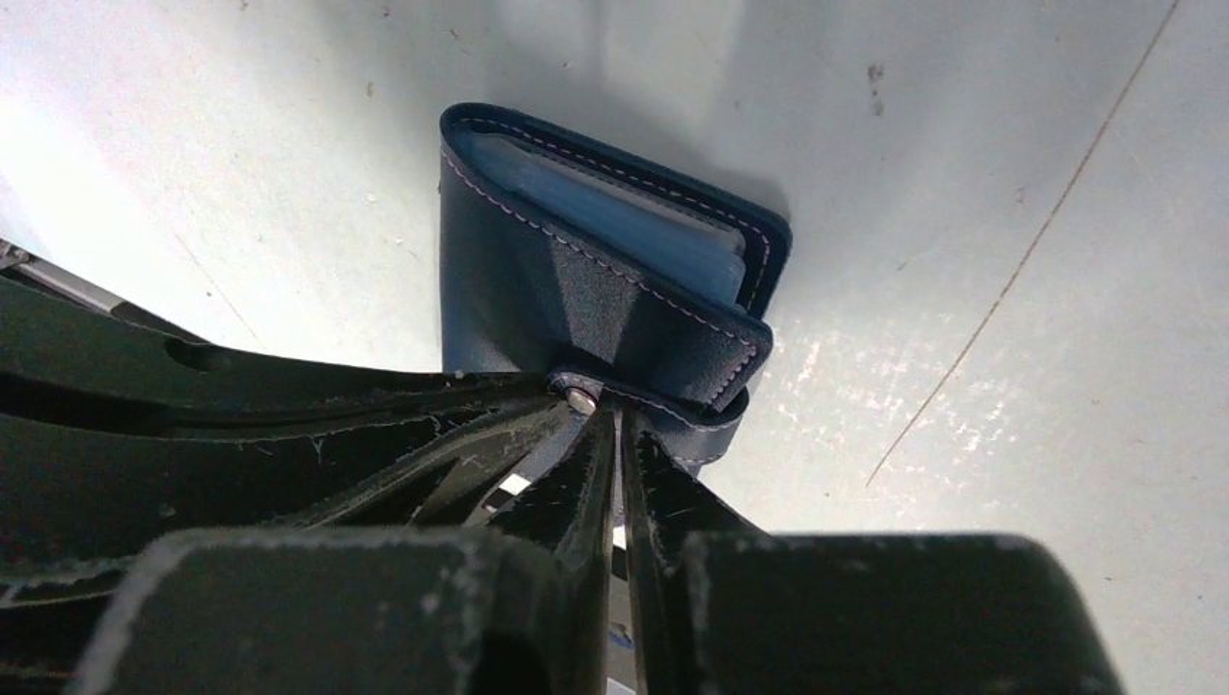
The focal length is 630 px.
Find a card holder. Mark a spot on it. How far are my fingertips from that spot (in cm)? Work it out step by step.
Where the fingertips would meet: pixel (617, 422), depth ≈ 14.9 cm
Card holder: pixel (612, 264), depth ≈ 11.9 cm
Forward = object depth − fingertip depth = 11.9 − 14.9 = -3.0 cm
Right of the fingertips ≈ -0.1 cm
Down from the fingertips ≈ -3.3 cm
Distance = √(forward² + right² + down²) = √((-3.0)² + (-0.1)² + (-3.3)²) = 4.5 cm
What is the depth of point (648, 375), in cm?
13.4
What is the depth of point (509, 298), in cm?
13.8
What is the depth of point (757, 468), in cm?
16.6
